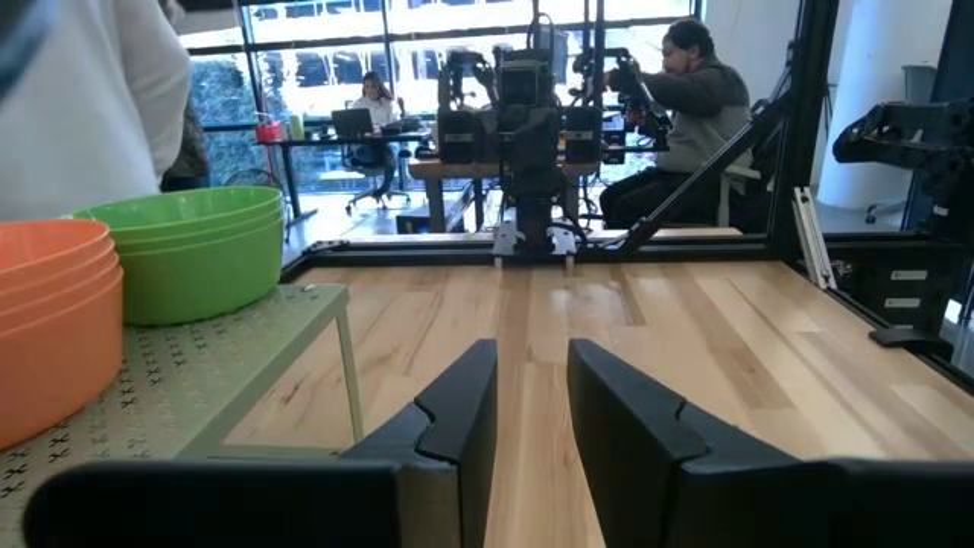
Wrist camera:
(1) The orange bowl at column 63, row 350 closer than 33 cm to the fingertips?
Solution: yes
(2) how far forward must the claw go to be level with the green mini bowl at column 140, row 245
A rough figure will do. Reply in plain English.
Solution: Looking down the gripper's axis, the fingertips are behind the green mini bowl at column 140, row 245 by 5 in.
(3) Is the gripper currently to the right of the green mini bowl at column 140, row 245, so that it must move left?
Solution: yes
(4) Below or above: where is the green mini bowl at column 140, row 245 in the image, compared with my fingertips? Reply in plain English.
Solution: In the image, the green mini bowl at column 140, row 245 is above the fingertips.
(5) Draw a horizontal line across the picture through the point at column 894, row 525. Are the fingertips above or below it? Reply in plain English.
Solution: In the picture, the fingertips are above the point at column 894, row 525.
